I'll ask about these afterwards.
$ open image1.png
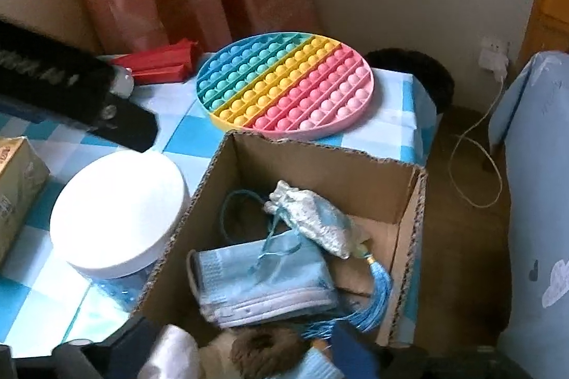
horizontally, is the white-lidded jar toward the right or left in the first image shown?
Left.
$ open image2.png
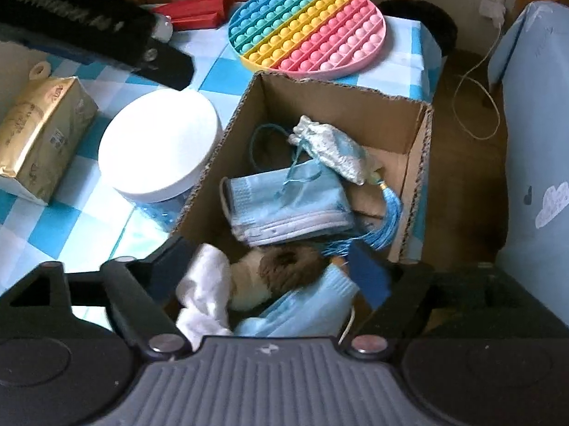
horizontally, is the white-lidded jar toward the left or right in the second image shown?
Left.
